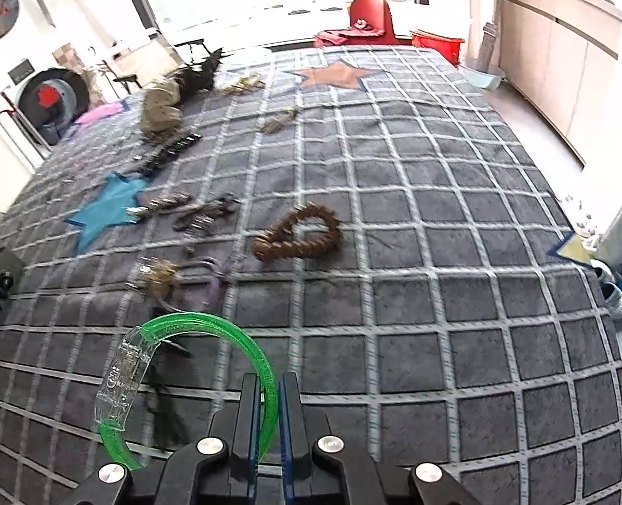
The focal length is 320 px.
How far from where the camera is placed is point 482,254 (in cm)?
19.8

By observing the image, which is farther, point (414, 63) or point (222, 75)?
point (222, 75)

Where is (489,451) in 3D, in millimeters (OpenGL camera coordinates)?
(98, -95, -123)

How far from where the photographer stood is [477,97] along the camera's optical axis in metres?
0.346

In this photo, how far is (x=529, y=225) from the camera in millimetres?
211

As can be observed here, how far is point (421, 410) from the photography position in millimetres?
143

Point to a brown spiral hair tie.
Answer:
[301, 237]

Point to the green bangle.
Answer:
(192, 354)

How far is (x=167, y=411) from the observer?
154mm

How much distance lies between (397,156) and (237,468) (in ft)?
0.874

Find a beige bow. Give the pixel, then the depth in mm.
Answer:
(161, 105), 357 mm

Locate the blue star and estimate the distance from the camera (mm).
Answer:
(109, 209), 284 mm

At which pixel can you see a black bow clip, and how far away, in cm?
(166, 406), 15.5 cm

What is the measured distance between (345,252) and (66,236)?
0.954 feet

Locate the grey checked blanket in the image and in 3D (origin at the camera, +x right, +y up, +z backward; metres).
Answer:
(431, 261), at (0.079, -0.003, -0.199)

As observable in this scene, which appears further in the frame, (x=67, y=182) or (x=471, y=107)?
(x=67, y=182)

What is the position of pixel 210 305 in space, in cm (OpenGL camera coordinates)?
(-6.4, -3.3, -19.5)

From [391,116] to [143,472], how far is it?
1.150 ft

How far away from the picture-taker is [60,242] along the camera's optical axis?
269 millimetres

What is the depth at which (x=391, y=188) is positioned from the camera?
0.244 m

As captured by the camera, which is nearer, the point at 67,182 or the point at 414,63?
the point at 67,182

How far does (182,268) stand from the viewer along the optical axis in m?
0.217

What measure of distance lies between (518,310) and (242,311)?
0.176 metres
